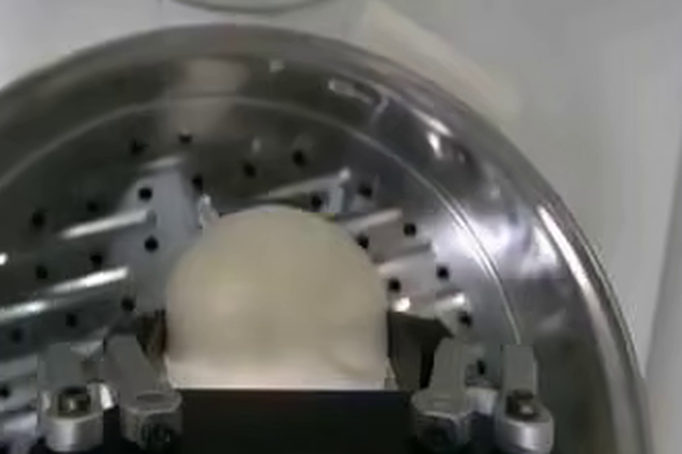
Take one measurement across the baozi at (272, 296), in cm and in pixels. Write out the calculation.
Real size ≈ 7.6 cm
Endpoints: (166, 296), (385, 296)
Size in the image = 385 − 166 = 219 px
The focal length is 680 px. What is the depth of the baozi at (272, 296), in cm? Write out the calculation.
Distance = focal length × real size ÷ size in the image = 680 × 7.6 ÷ 219 = 23.6 cm
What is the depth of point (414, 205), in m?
0.319
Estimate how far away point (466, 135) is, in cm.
25.9
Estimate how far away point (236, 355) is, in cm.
22.3
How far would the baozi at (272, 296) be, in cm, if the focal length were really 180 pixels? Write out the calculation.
Distance = focal length × real size ÷ size in the image = 180 × 7.6 ÷ 219 = 6.2 cm
